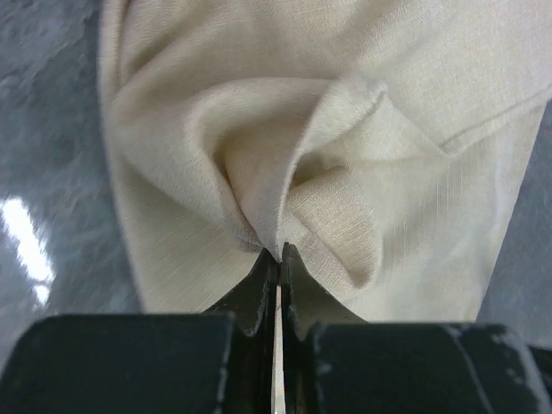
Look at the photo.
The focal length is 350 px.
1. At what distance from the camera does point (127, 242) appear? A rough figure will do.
About 15 centimeters.
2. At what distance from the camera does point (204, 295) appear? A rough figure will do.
About 17 centimeters.
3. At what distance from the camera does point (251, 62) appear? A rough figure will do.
About 15 centimeters.
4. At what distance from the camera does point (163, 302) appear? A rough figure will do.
About 16 centimeters.
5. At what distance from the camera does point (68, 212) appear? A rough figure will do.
About 14 centimeters.
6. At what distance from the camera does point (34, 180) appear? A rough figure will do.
About 13 centimeters.
